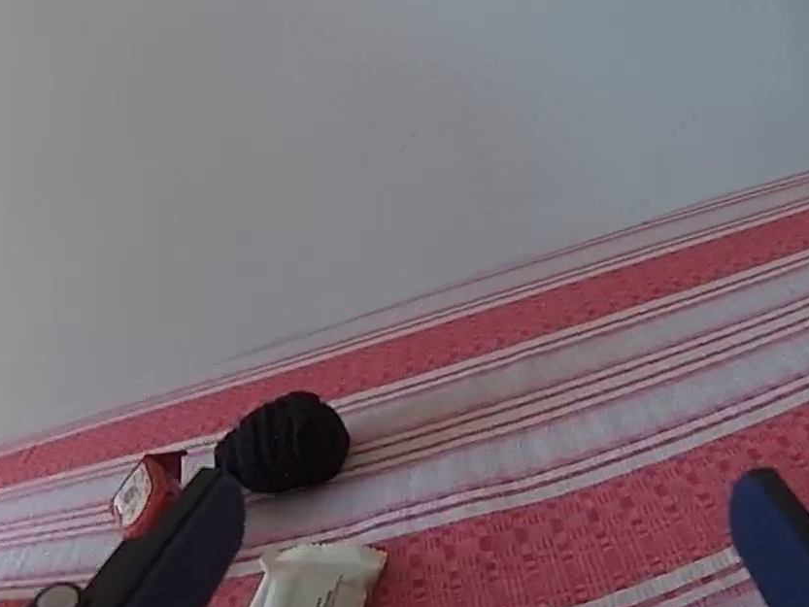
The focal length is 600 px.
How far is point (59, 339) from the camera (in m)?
0.376
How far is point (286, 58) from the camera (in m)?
0.338
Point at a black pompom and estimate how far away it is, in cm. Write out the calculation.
Pixel: (292, 444)
Edges: (260, 405), (302, 488)
Span in pixels = √((302 - 260)² + (488 - 405)²) = 93 px
Physical span ≈ 4.2 cm
Depth = focal length · physical span / span in pixels = 600 · 4.2 / 93 = 27.1 cm
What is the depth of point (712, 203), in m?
0.416
